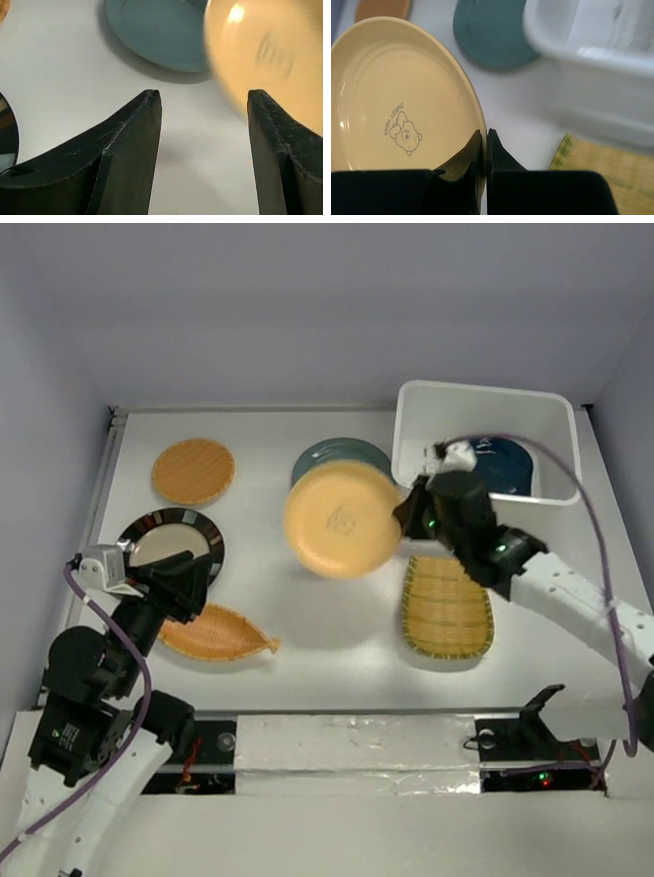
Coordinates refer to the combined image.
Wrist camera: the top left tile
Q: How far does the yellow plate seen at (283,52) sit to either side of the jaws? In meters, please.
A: 0.075 right
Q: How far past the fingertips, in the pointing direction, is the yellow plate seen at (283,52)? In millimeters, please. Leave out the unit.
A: 177
